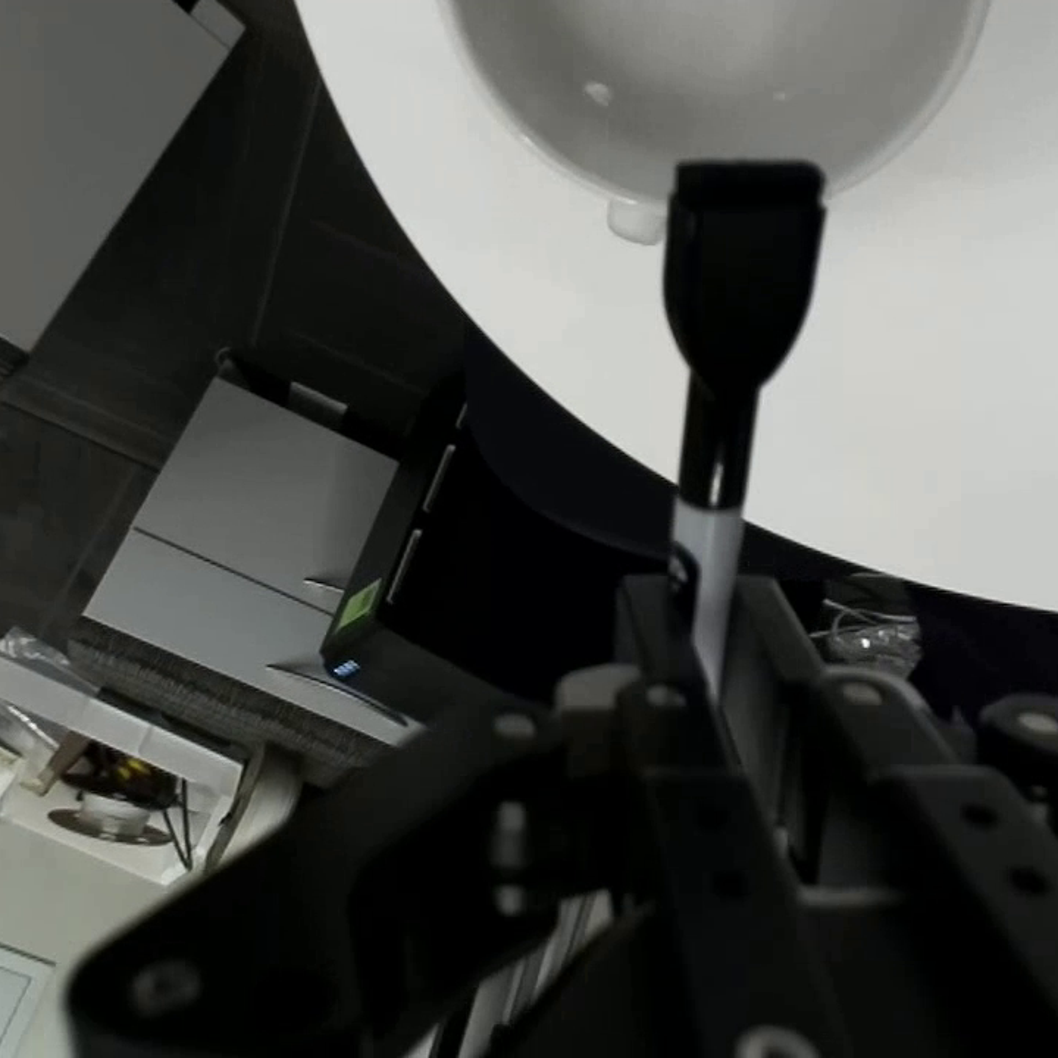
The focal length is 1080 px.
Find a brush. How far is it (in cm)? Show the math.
Pixel: (720, 426)
Endpoints: (691, 598), (753, 162)
Size in pixels = √((753 - 691)² + (598 - 162)²) = 440 px
Physical size ≈ 6.3 cm
Depth = focal length · physical size / size in pixels = 1080 · 6.3 / 440 = 15.5 cm
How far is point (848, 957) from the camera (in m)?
0.089
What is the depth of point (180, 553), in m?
1.663
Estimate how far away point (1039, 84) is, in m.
0.315
